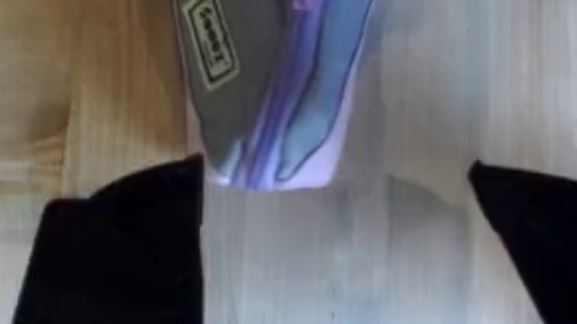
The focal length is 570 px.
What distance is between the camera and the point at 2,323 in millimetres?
256

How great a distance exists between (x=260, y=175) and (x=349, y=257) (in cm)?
9.5

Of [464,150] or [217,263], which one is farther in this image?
[464,150]

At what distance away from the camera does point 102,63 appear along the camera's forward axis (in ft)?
0.915

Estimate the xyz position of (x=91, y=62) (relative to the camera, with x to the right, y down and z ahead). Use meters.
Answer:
(-0.099, -0.050, 0.278)

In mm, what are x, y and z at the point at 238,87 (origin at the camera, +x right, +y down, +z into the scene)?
(-20, -29, 221)

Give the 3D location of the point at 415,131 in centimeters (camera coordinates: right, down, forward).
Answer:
(6.4, -1.6, 30.5)

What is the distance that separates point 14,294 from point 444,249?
210mm

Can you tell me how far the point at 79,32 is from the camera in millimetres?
278

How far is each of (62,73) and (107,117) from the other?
3.2 cm

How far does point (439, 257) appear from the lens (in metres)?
0.299

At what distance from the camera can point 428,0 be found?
1.032ft

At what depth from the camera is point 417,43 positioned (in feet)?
1.019

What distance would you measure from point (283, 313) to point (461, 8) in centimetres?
18.4

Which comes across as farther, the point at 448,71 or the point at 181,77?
the point at 448,71

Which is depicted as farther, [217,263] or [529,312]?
[529,312]

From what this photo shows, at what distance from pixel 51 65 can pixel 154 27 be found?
0.183ft

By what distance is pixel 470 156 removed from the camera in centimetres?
30.9

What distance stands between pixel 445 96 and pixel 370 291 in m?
0.107

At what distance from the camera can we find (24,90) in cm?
27.0

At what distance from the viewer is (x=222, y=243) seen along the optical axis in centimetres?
27.9
